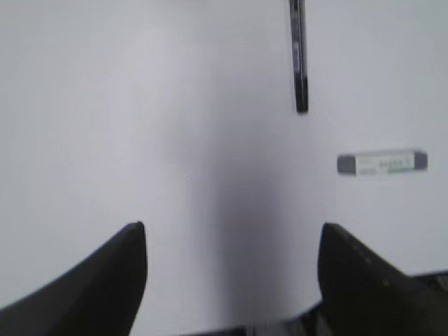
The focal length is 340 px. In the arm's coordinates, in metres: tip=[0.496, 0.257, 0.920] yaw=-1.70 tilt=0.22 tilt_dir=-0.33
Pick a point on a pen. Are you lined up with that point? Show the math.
Pen: pixel (302, 56)
Going straight down, the gripper lands at: (220, 172)
Error right in the picture ≈ 0.056 m
Error up in the picture ≈ 0.086 m
Picture right, in the arm's axes = (cos(yaw), sin(yaw)) = (cos(-1.70), sin(-1.70)) = (-0.129, -0.992)
Picture up, in the arm's axes = (-sin(yaw), cos(yaw)) = (0.992, -0.129)
Move = error right * picture right + error up * picture up = 0.056 * (-0.129, -0.992) + 0.086 * (0.992, -0.129) = (0.078, -0.067) m
Target = tip + move = (0.496, 0.257) + (0.078, -0.067) = (0.574, 0.190) m
Length of the move = sqrt(0.078^2 + (-0.067)^2) = 0.103 m
Lined up (within 0.02 m)? 0.103 >= 0.02, so no
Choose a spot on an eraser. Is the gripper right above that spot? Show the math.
Eraser: pixel (381, 162)
Going straight down, the gripper lands at: (220, 172)
Error right in the picture ≈ 0.120 m
Error up in the picture ≈ 0.010 m
Picture right, in the arm's axes = (cos(yaw), sin(yaw)) = (cos(-1.70), sin(-1.70)) = (-0.129, -0.992)
Picture up, in the arm's axes = (-sin(yaw), cos(yaw)) = (0.992, -0.129)
Move = error right * picture right + error up * picture up = 0.120 * (-0.129, -0.992) + 0.010 * (0.992, -0.129) = (-0.006, -0.120) m
Target = tip + move = (0.496, 0.257) + (-0.006, -0.120) = (0.490, 0.137) m
Length of the move = sqrt((-0.006)^2 + (-0.120)^2) = 0.120 m
Lined up (within 0.02 m)? 0.120 >= 0.02, so no
